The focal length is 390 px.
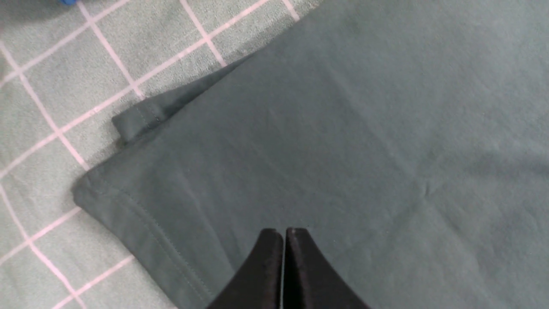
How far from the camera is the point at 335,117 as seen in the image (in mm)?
210

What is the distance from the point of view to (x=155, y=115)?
0.690 ft

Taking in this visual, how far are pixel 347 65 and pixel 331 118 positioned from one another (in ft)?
0.10

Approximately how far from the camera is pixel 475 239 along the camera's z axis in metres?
0.22

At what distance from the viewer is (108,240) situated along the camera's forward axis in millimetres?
215

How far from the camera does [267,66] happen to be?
207mm

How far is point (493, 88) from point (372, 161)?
79 mm

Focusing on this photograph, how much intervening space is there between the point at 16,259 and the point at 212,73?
0.487ft

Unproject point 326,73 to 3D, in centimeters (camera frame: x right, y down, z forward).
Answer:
(2.6, -4.6, 20.7)

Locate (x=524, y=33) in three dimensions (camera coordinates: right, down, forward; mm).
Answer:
(138, -70, 216)

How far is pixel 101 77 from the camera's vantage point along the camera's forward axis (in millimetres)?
208

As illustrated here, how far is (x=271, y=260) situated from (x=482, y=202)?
0.17 meters

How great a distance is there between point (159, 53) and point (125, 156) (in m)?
0.06

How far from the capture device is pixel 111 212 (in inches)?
8.40

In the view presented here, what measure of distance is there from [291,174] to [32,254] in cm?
14.9

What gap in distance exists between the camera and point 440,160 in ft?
0.72

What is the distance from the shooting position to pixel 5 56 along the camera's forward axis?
0.20 m

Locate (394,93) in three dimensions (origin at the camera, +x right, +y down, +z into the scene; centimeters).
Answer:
(6.4, -3.6, 21.2)
